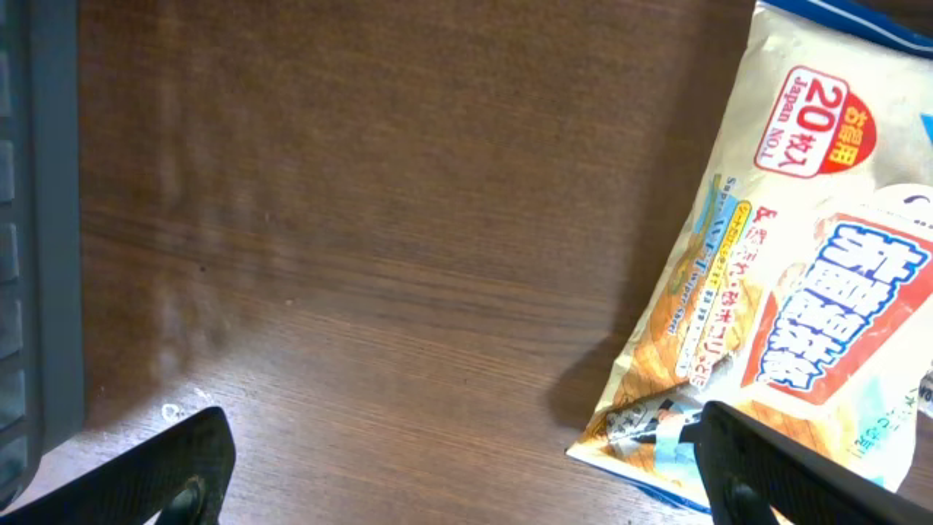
How far off is the snack bag at (785, 327) from the hand's fingertips?
16.3 centimeters.

